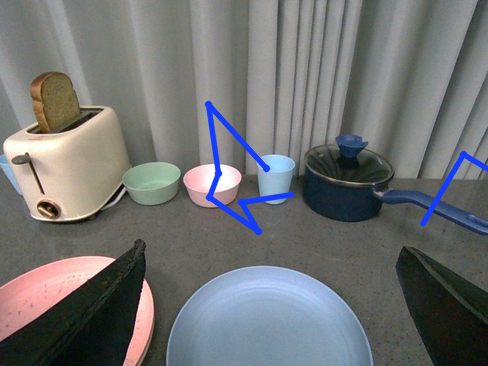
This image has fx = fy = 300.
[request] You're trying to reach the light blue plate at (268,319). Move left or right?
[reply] right
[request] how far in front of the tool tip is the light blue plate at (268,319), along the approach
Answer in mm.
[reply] 171 mm
